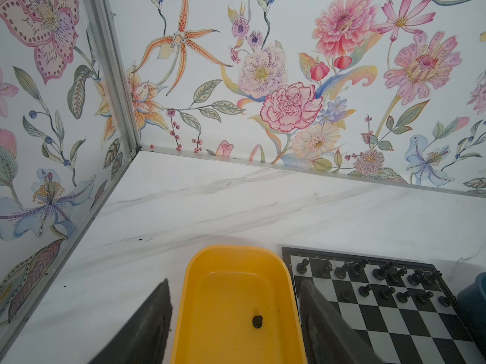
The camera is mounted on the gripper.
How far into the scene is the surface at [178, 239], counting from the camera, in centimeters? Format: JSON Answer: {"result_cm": 41.3}
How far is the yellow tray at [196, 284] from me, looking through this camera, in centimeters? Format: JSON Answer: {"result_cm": 34.9}
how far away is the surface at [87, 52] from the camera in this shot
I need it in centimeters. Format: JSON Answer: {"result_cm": 40.6}
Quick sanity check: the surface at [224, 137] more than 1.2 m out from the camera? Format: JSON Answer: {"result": false}
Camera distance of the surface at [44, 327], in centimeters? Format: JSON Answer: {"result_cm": 28.9}
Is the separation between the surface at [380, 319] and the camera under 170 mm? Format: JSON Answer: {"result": false}
